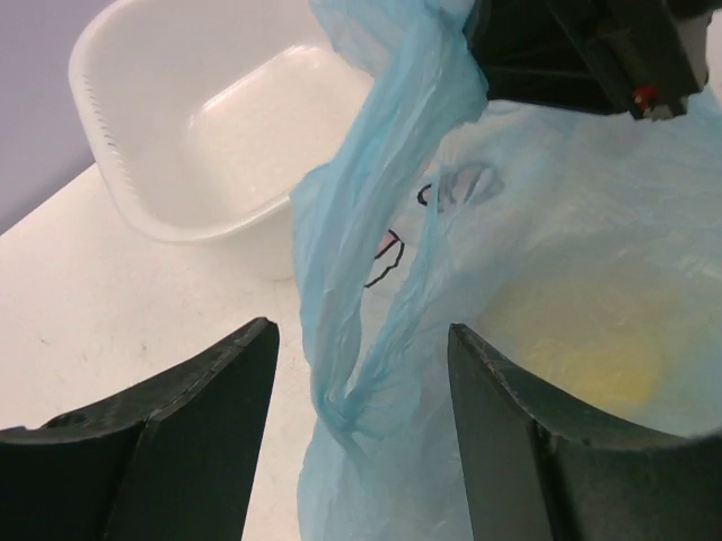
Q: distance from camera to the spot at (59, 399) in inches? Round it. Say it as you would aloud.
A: twenty inches
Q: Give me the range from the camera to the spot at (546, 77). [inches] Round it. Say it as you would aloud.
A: seven inches
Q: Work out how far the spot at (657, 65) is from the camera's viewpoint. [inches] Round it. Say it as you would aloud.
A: five inches
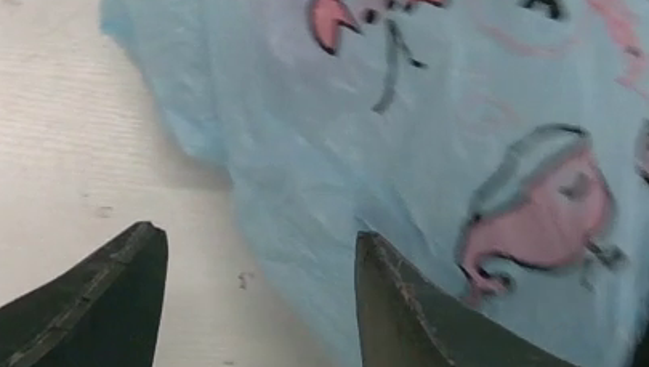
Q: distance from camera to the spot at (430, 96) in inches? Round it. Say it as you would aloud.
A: nine inches
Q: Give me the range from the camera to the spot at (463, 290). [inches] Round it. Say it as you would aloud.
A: nine inches
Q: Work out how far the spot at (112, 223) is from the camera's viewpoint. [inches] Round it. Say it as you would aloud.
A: fourteen inches
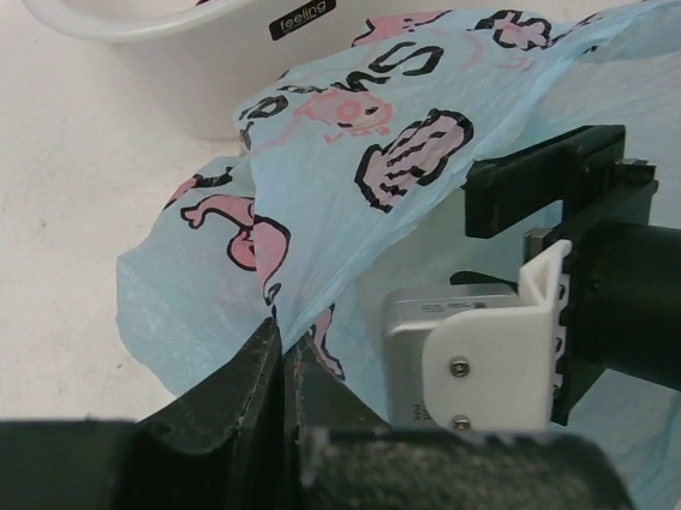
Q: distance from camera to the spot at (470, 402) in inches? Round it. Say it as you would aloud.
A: six inches
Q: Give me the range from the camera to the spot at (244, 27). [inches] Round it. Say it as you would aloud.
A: twelve inches
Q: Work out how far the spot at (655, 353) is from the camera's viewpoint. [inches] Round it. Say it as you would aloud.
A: seven inches
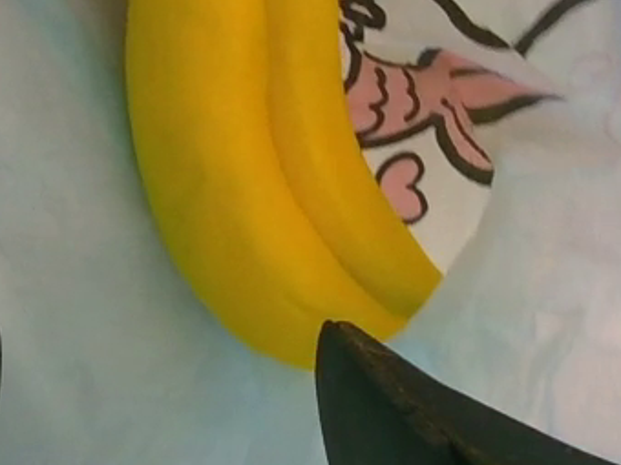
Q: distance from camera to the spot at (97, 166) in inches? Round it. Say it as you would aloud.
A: eight inches
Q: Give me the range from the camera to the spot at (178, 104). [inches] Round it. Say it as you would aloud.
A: seven inches
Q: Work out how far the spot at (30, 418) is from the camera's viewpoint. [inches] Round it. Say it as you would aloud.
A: seven inches
